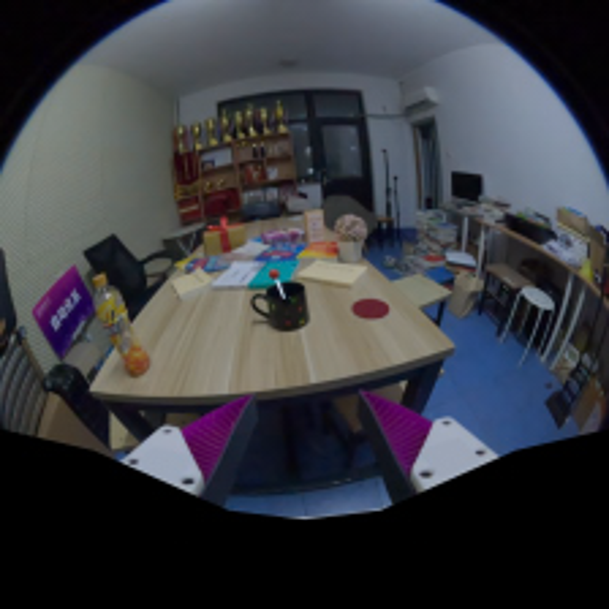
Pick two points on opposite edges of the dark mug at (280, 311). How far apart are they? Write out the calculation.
Actual size ≈ 11.1 cm
Edges: (275, 285), (284, 331)
Apparent size = sqrt((284 - 275)^2 + (331 - 285)^2) = 47 px
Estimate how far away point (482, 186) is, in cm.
178.8
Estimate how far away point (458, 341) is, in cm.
144.6
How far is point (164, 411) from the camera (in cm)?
39.1
